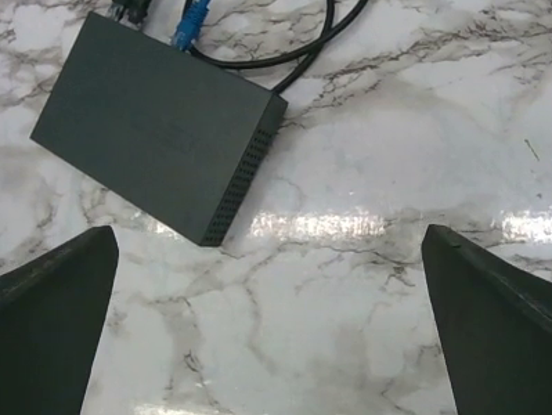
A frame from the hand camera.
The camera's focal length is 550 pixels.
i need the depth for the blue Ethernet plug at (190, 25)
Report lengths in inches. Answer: It's about 13.5 in away.
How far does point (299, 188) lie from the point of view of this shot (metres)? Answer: That's 0.328 m.
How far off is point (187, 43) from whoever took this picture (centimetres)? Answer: Looks like 34.6 cm.
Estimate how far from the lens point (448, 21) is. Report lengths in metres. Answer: Roughly 0.310 m from the viewpoint.
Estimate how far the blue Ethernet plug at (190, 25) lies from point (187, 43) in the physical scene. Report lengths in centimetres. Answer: Roughly 1.2 cm.
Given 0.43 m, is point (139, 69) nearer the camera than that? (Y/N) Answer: Y
